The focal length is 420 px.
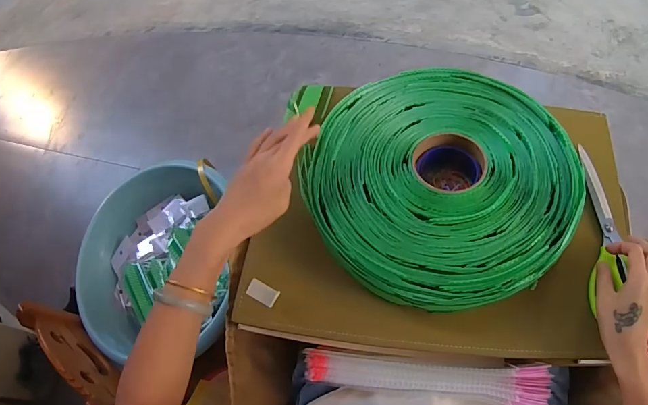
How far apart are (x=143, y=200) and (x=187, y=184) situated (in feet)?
0.31

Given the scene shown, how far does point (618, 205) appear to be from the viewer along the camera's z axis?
0.41 metres

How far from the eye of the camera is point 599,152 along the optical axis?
45.4cm

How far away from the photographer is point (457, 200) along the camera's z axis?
16.04 inches

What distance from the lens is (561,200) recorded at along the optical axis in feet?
1.25

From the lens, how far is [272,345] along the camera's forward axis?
54.0 centimetres

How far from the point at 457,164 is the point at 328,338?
259 millimetres

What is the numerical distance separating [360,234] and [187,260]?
6.73 inches

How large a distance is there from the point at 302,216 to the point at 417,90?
0.680 ft

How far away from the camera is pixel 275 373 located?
1.590 feet

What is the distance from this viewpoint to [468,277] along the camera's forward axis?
36.5cm

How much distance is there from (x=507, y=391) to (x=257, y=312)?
0.28 metres

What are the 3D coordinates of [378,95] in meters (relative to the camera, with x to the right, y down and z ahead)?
(0.064, -0.131, 0.497)

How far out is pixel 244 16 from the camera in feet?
4.82

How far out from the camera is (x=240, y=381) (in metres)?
0.43

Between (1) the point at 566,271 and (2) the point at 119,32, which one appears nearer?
(1) the point at 566,271

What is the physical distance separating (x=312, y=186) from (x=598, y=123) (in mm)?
405

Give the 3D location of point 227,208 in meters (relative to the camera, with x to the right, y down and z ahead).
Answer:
(-0.092, 0.005, 0.388)

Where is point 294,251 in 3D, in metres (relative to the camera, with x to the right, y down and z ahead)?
(-0.033, 0.053, 0.453)
